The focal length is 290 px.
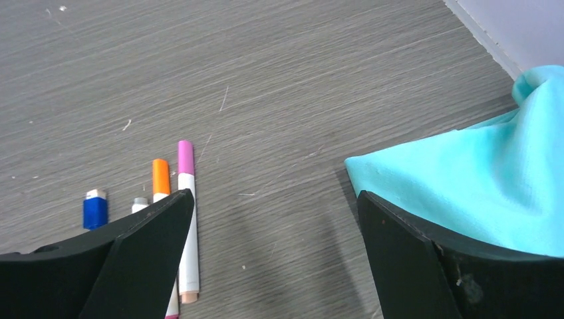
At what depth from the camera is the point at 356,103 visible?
24.6 cm

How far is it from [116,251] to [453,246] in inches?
3.66

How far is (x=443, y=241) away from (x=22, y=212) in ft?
0.988

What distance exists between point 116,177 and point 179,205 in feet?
0.462

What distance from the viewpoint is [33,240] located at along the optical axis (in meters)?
0.224

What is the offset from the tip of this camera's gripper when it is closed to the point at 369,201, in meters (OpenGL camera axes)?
(0.044, 0.000, 0.018)

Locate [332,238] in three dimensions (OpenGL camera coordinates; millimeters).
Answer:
(38, -53, -202)

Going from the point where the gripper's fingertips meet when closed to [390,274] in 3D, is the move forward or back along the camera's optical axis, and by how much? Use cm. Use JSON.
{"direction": "back", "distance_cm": 4.2}

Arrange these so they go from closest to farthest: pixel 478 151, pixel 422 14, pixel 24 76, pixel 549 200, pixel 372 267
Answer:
pixel 372 267 < pixel 549 200 < pixel 478 151 < pixel 422 14 < pixel 24 76

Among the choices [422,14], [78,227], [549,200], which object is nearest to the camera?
[549,200]

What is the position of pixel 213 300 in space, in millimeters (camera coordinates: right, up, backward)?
(-44, -93, -193)

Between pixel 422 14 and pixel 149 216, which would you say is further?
pixel 422 14

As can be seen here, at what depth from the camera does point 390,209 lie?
0.113 meters

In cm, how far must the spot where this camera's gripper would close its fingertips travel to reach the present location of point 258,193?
7.3

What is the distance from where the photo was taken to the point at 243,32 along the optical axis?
295 millimetres

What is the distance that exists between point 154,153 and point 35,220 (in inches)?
4.23

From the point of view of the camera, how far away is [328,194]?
0.215 metres

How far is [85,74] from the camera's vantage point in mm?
294

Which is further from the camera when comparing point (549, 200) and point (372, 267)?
point (549, 200)

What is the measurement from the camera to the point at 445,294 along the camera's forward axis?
0.072 meters

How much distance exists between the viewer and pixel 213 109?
0.259 metres

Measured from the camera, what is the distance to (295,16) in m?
0.297

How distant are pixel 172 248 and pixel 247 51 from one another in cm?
21.8

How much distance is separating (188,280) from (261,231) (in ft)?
0.191

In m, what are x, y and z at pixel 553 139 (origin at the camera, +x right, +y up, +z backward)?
(0.176, 0.015, -0.182)

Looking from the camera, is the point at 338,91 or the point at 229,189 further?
the point at 338,91

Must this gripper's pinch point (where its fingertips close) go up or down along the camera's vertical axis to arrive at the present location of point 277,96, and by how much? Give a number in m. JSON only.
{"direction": "up", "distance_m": 0.077}
